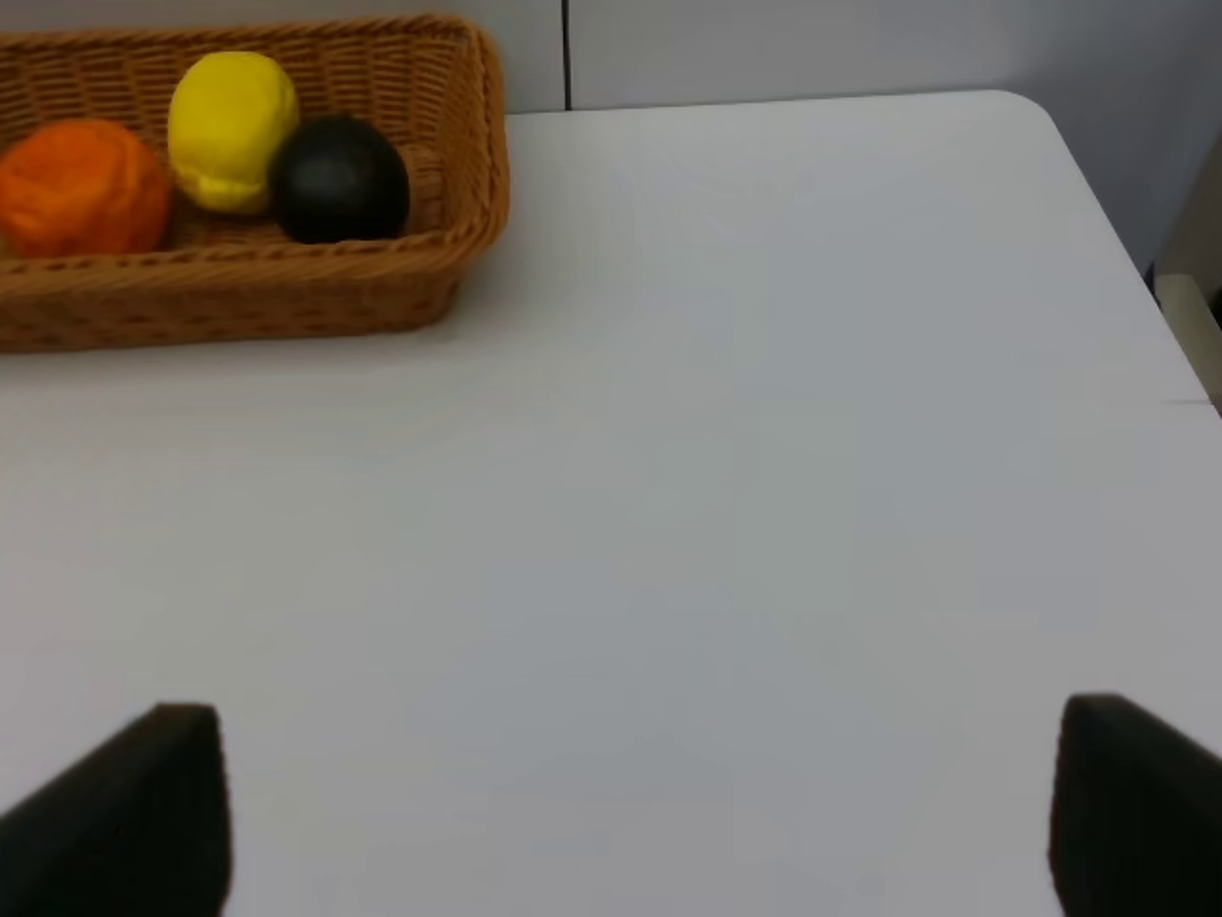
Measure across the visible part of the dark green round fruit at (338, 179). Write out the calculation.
Physical size ≈ 6.0 cm
Edges: (272, 179), (407, 179)
Apparent size = 407 - 272 = 135 px
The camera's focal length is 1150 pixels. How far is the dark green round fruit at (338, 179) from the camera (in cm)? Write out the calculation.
Depth = focal length × physical size / apparent size = 1150 × 6.0 / 135 = 51.1 cm
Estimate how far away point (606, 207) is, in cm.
59.8
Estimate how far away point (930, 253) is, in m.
0.571
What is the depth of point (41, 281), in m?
0.459
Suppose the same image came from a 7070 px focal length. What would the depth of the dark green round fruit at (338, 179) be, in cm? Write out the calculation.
Depth = focal length × physical size / apparent size = 7070 × 6.0 / 135 = 314.2 cm
